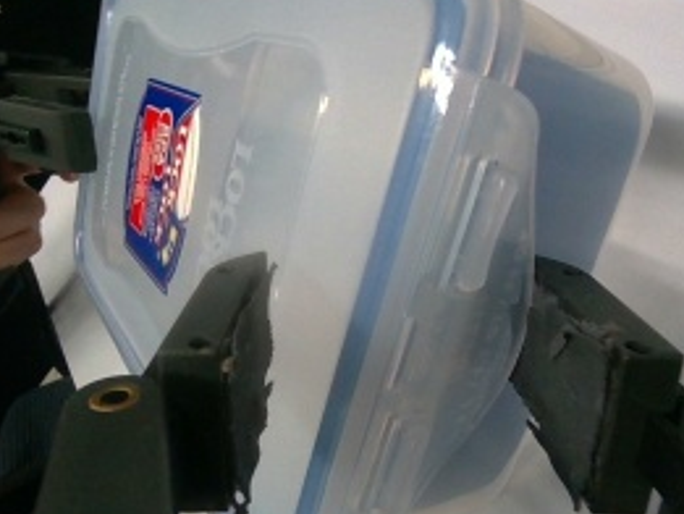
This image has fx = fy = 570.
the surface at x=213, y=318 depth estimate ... 0.074 m.
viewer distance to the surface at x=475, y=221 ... 0.076 m.
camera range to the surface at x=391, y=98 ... 0.079 m.
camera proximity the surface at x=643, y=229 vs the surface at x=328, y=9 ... The surface at x=328, y=9.
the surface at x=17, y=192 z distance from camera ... 0.281 m.
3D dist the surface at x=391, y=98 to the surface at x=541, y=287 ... 0.037 m.
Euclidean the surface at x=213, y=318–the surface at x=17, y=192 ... 0.256 m.
